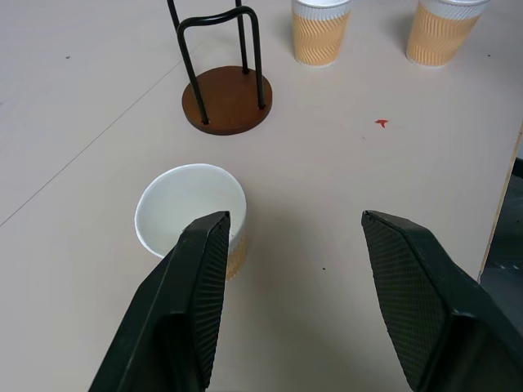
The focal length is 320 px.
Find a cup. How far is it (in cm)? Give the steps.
Location: (444, 24)
Endpoints: (414, 21), (467, 35)
Apparent span = sqrt((467 - 414)**2 + (35 - 21)**2) = 55 px
True span ~ 5.9 cm
Distance = focal length * true span / apparent span = 320 * 5.9 / 55 = 34.3 cm
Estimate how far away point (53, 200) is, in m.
0.330
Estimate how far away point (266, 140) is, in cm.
35.0
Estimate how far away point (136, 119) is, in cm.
37.8
